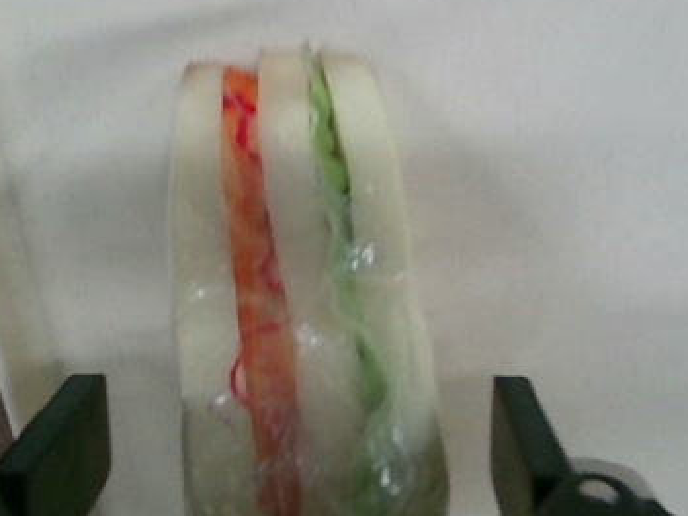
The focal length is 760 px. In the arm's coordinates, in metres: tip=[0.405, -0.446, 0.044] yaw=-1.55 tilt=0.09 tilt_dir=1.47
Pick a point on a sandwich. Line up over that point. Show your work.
Sandwich: at (298, 319)
Spot straight below the gripper: (304, 395)
Offset right in the picture ≈ 0.000 m
Offset up in the picture ≈ 0.021 m
Picture right, in the arm's axes = (cos(yaw), sin(yaw)) = (cos(-1.55), sin(-1.55)) = (0.021, -1.000)
Picture up, in the arm's axes = (-sin(yaw), cos(yaw)) = (1.000, 0.021)
Move = offset right · picture right + offset up · picture up = 0.000 · (0.021, -1.000) + 0.021 · (1.000, 0.021) = (0.021, 0.000) m
Goal = tip + move = (0.405, -0.446) + (0.021, 0.000) = (0.426, -0.446) m
Distance to move = √(0.021² + 0.000²) = 0.021 m
Lined up already (within 0.02 m)? 0.021 ≥ 0.02, so no
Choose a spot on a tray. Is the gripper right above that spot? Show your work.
Tray: at (669, 63)
Spot straight below the gripper: (304, 395)
Offset right in the picture ≈ 0.085 m
Offset up in the picture ≈ 0.069 m
Picture right, in the arm's axes = (cos(yaw), sin(yaw)) = (cos(-1.55), sin(-1.55)) = (0.021, -1.000)
Picture up, in the arm's axes = (-sin(yaw), cos(yaw)) = (1.000, 0.021)
Move = offset right · picture right + offset up · picture up = 0.085 · (0.021, -1.000) + 0.069 · (1.000, 0.021) = (0.071, -0.084) m
Goal = tip + move = (0.405, -0.446) + (0.071, -0.084) = (0.476, -0.530) m
Distance to move = √(0.071² + (-0.084)²) = 0.110 m
Lined up (within 0.02 m)? 0.110 ≥ 0.02, so no
